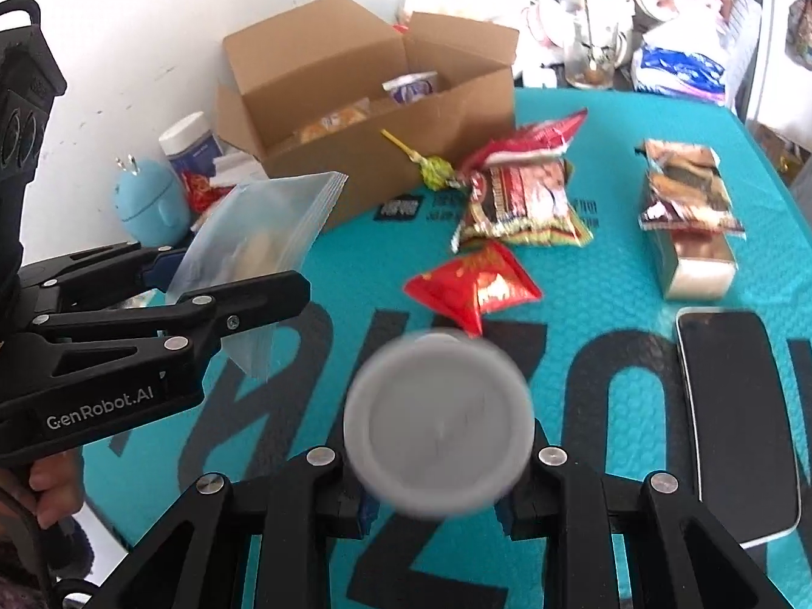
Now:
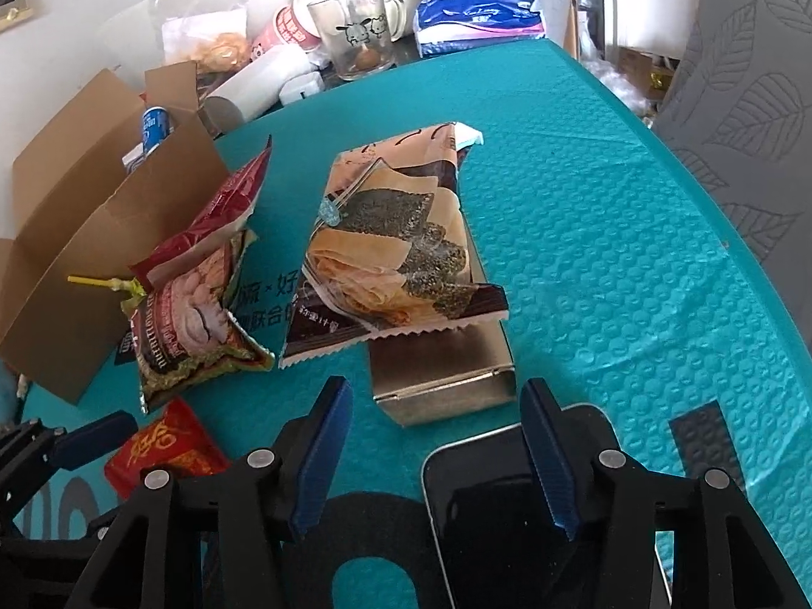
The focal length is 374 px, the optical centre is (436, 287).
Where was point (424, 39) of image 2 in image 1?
[641, 77]
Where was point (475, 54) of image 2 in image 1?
[677, 103]
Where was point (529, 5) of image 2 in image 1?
[719, 77]
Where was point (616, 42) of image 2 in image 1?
[757, 118]
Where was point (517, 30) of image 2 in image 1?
[707, 94]
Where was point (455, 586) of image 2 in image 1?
[691, 387]
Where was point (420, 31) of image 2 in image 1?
[639, 70]
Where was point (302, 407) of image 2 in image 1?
[593, 276]
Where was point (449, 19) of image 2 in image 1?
[662, 68]
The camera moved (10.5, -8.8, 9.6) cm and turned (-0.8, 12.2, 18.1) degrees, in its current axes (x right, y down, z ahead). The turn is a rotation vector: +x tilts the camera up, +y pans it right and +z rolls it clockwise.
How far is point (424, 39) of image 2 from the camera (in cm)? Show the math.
In image 1: (641, 77)
Lens distortion: too large to triangulate
Depth ≈ 35.2 cm
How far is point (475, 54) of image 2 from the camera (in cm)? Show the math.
In image 1: (677, 103)
Lens distortion: too large to triangulate
Depth ≈ 31.2 cm
